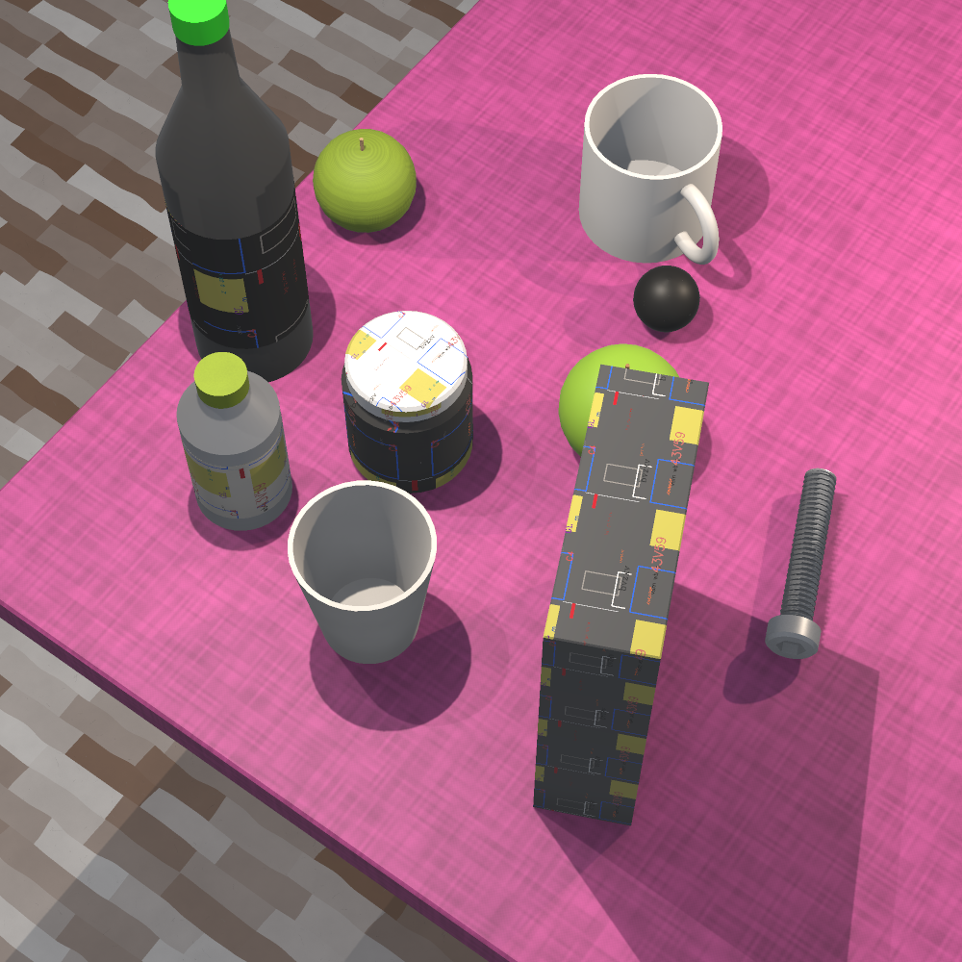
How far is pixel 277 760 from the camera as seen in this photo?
112.9 centimetres

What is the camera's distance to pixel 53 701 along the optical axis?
2.002m

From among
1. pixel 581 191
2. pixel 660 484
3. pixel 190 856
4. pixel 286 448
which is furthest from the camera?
pixel 190 856

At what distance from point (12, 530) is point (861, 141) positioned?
0.630m

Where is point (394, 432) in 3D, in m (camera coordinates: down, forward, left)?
(-0.028, 1.154, 0.050)

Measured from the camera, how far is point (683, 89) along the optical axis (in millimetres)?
1282

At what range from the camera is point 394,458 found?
118.0 cm

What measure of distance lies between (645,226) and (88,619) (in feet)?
1.420

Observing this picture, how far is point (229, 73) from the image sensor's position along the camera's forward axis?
1.057 m

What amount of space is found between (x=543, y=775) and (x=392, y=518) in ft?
0.570

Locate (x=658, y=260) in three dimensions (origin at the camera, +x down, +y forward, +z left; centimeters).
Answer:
(-14.6, 131.0, -11.8)

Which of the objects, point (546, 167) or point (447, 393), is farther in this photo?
point (546, 167)

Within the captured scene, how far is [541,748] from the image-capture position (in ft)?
3.417

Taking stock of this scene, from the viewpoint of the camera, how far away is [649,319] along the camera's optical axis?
4.131ft

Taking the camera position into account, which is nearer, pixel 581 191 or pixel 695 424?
pixel 695 424

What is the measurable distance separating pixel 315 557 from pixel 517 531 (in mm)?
137

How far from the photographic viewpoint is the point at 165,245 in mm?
2300
